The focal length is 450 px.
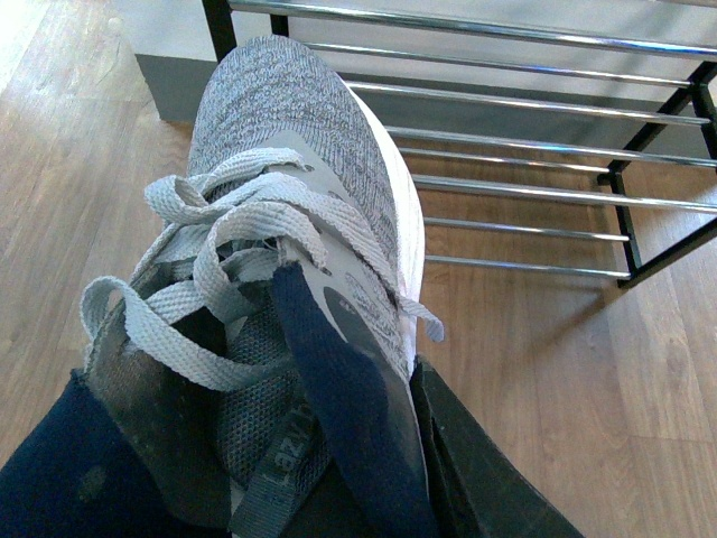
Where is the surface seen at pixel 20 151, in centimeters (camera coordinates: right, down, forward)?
(-49.9, -18.2, 65.6)

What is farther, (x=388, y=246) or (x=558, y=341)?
(x=558, y=341)

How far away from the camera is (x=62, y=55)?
731 mm

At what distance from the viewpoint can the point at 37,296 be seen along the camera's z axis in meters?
0.573

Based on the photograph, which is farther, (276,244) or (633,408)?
(633,408)

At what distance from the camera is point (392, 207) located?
0.132 m

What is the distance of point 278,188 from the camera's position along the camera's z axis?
0.280 feet

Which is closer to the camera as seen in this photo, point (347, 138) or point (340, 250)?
point (340, 250)

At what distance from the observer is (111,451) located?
67mm

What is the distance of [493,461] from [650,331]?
652mm

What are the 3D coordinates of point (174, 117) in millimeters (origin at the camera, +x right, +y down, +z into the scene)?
(-239, -205, 579)

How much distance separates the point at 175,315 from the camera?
0.077 metres

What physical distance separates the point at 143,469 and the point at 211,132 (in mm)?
104

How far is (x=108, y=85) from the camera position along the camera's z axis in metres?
0.710

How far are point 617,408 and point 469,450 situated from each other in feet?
1.951

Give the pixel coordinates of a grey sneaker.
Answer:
(303, 145)

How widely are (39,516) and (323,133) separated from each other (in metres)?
0.103

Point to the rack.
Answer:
(527, 191)

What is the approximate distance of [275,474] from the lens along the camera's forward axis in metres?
0.076
